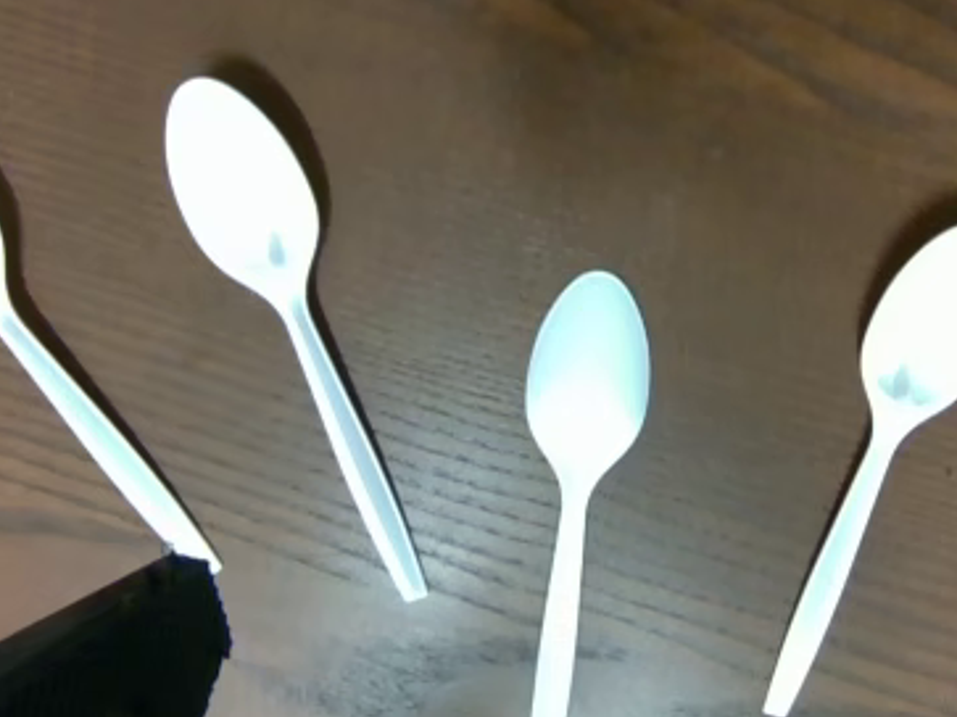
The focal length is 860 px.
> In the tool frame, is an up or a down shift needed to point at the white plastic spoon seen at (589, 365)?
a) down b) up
a
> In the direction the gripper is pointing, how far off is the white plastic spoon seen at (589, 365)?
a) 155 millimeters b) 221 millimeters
a
